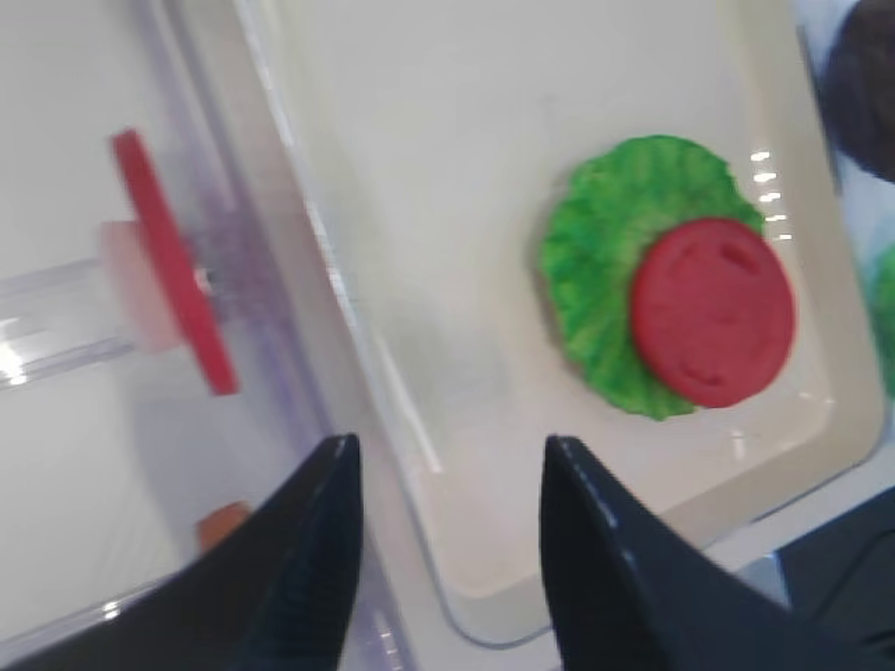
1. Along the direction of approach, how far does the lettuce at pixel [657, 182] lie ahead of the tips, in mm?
192 millimetres or so.
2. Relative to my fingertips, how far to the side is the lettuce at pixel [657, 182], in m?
Approximately 0.091 metres right.
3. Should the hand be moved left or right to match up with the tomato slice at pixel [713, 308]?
Right, that's it.
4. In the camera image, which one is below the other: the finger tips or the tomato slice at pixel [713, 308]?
The finger tips appear below the tomato slice at pixel [713, 308] in the camera image.
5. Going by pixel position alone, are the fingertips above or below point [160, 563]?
In the image, the fingertips are above point [160, 563].
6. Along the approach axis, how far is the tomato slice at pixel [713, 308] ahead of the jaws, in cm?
Approx. 16.8 centimetres.
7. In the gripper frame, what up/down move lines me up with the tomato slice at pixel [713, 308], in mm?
You'd move 38 millimetres down.
